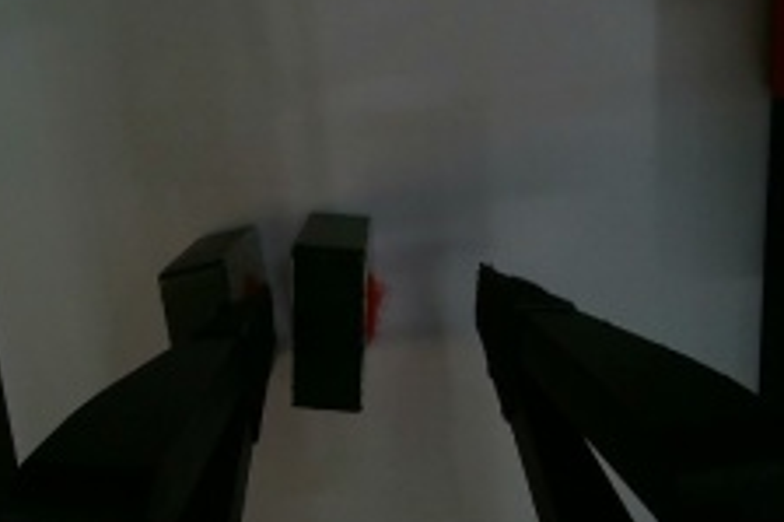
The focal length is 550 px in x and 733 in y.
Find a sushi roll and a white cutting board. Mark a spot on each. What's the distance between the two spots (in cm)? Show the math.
Sushi roll: at (327, 310), depth ≈ 15.4 cm
White cutting board: at (425, 36), depth ≈ 17.2 cm
Difference across the image ≈ 6.9 cm
Depth difference = 17.2 − 15.4 = 1.8 cm
Total distance = √(difference across the image² + depth difference²) = √(6.9² + 1.8²) = 7.1 cm
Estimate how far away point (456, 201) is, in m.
0.181
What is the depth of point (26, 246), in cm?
19.7
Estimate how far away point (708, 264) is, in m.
0.178
